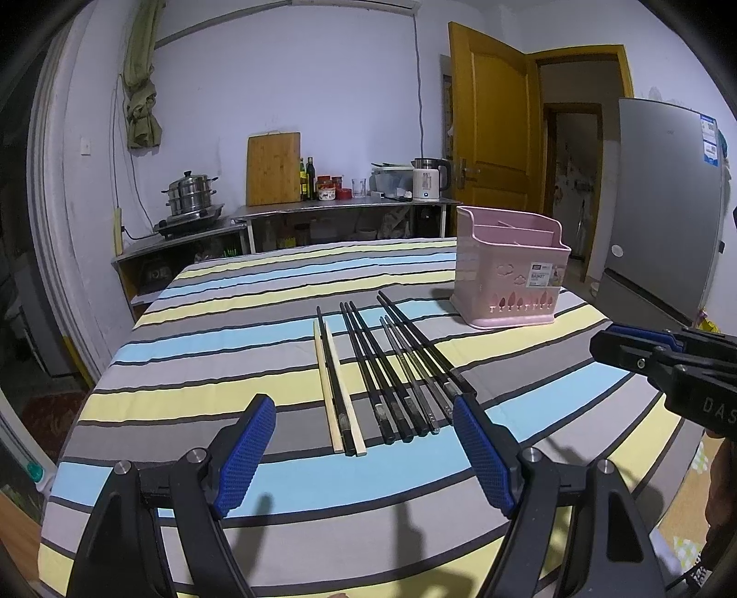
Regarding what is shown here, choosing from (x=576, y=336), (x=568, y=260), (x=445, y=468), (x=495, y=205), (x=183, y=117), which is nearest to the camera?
(x=445, y=468)

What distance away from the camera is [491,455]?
0.074m

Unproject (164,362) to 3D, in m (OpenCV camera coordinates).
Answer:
(-0.244, 0.049, 0.280)

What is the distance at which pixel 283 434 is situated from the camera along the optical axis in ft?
0.682

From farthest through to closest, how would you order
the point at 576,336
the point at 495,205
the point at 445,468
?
the point at 495,205
the point at 576,336
the point at 445,468

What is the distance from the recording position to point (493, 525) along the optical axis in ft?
0.440

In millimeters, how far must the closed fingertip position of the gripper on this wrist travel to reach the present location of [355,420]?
102

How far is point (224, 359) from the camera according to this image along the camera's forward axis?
0.948 ft

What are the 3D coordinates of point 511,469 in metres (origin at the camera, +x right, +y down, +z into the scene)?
(0.042, 0.042, 0.065)

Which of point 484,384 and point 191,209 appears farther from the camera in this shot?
point 191,209

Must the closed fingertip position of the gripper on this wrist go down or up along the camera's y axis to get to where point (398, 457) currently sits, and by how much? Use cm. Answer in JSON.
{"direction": "down", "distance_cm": 6.5}

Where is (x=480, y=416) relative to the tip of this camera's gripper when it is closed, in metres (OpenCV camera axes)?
(0.042, 0.000, -0.037)

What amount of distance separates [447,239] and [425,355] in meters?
0.545

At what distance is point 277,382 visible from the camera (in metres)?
0.262

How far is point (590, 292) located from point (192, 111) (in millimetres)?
3582

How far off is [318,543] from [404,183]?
5.494 ft

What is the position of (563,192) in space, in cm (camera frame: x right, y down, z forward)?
(261.8, -171.8, 277.4)

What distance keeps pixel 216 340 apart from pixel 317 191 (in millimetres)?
1446

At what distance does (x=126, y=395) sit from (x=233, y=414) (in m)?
0.150

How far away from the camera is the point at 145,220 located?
1252 millimetres

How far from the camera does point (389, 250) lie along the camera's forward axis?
2.080 feet

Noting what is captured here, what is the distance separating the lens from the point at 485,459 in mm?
78

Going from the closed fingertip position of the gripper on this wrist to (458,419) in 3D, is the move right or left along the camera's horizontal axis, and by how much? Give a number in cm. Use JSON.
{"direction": "right", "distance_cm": 3.8}

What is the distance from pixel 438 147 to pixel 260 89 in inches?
49.04

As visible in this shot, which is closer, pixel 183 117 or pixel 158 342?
pixel 158 342

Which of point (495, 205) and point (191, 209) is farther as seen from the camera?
point (495, 205)

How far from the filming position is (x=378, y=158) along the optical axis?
62.63 inches
